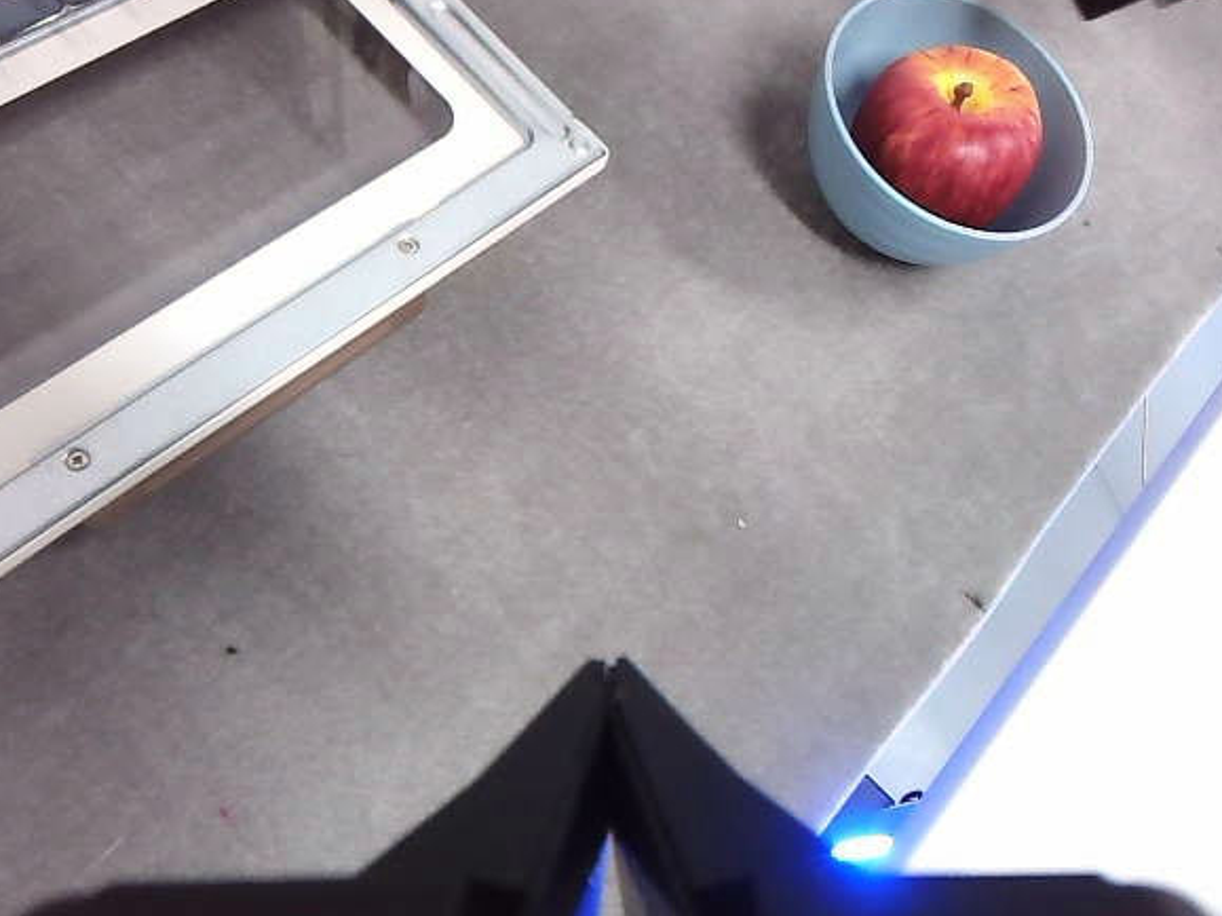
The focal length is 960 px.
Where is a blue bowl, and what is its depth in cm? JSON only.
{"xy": [898, 22], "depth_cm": 41.2}
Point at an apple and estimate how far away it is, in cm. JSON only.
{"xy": [950, 117], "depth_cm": 37.8}
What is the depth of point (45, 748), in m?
0.287
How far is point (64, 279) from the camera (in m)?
0.334
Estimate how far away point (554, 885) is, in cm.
8.4
